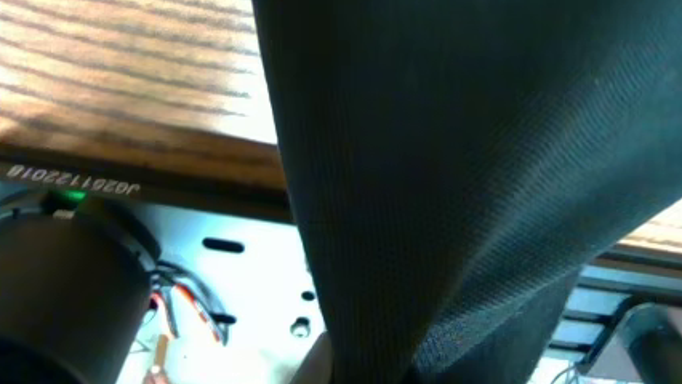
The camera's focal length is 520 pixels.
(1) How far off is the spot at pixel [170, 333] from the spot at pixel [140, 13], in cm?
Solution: About 14 cm
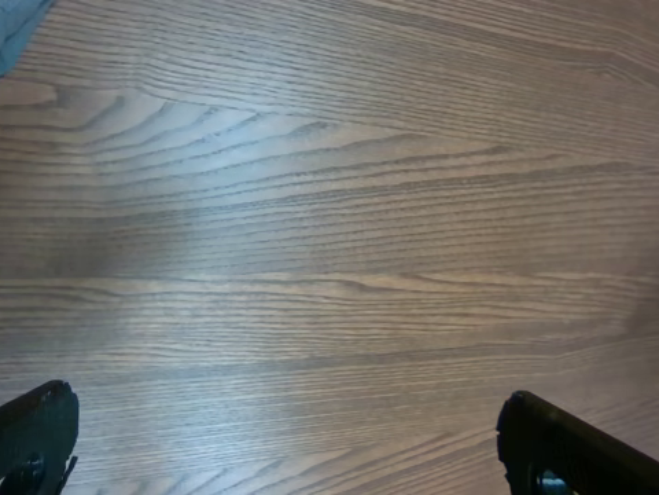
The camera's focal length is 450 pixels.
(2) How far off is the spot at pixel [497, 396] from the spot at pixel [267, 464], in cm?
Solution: About 25 cm
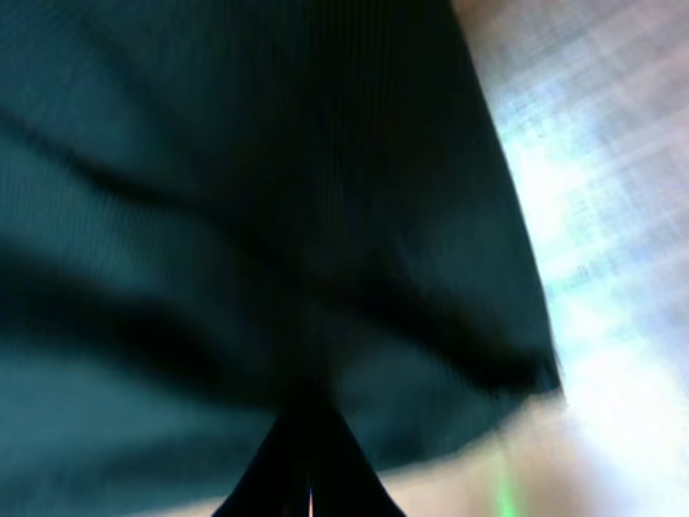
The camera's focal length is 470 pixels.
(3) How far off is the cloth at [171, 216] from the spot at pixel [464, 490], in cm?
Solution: About 14 cm
